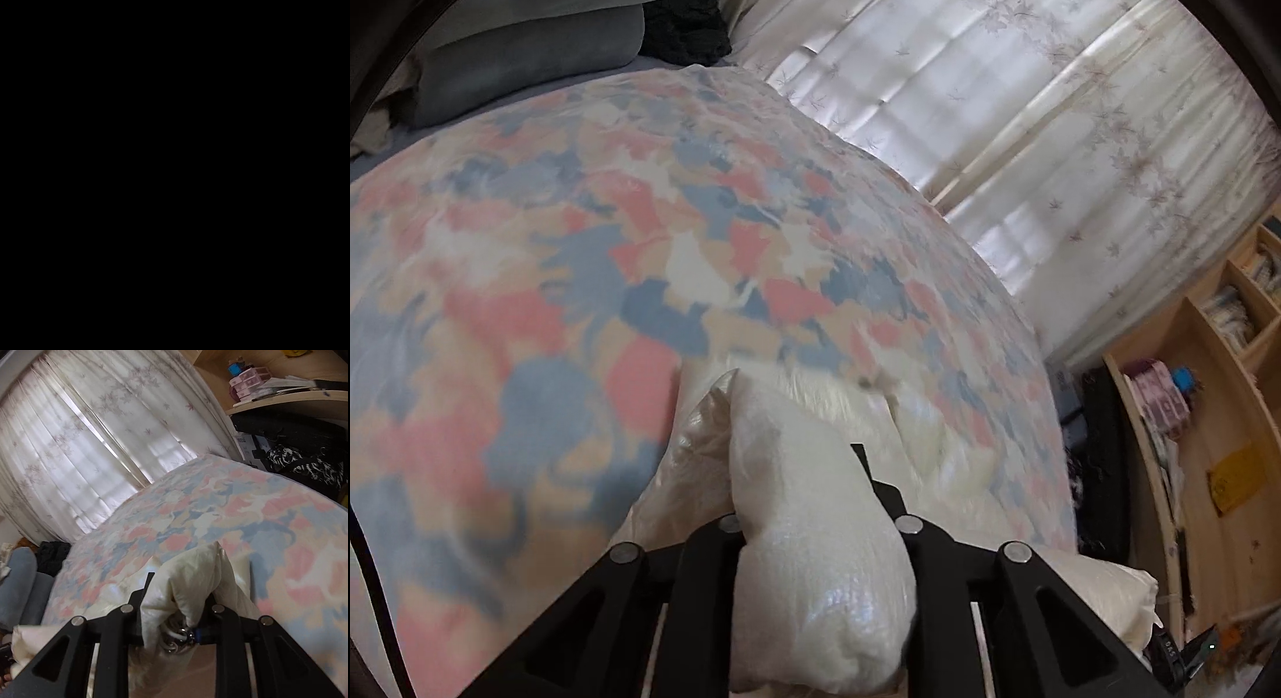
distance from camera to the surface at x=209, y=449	45.0 inches
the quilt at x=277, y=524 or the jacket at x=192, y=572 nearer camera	the jacket
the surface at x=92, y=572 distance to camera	29.4 inches
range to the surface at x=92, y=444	44.7 inches
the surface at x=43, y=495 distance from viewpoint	46.8 inches
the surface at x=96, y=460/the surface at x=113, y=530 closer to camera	the surface at x=113, y=530
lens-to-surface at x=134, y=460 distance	50.6 inches
